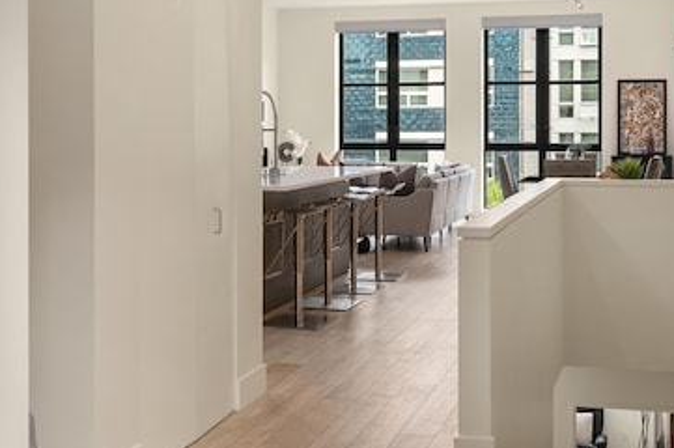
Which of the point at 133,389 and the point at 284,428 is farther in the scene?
the point at 284,428

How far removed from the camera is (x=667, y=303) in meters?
6.35

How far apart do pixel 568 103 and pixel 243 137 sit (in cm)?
992

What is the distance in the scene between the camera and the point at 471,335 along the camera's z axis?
393 cm

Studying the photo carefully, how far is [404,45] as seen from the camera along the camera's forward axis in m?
14.3

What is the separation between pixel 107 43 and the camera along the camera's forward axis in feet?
11.4

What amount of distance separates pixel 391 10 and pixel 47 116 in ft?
36.0

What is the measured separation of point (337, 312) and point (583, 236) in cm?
182

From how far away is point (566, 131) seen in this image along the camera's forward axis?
545 inches

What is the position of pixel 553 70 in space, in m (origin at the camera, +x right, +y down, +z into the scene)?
(2.93, -2.08, 13.80)

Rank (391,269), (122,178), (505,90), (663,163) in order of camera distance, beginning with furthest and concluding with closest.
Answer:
(505,90), (663,163), (391,269), (122,178)

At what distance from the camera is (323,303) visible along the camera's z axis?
24.7 ft

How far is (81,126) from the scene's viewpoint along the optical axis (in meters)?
3.42

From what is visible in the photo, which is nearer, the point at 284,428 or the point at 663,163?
the point at 284,428

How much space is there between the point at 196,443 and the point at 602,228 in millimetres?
3231

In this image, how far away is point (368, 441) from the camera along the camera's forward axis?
14.1 feet

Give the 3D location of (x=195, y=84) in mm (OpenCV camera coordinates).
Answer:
(-577, -567, 4184)

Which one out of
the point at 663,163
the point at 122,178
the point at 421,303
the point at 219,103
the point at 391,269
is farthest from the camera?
the point at 663,163

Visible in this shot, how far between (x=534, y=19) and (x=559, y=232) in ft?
25.5

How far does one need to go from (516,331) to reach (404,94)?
32.5 feet

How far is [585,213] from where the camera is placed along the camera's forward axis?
253 inches

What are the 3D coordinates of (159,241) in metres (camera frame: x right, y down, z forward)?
(-0.67, 0.07, 3.90)

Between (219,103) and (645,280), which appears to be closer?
(219,103)
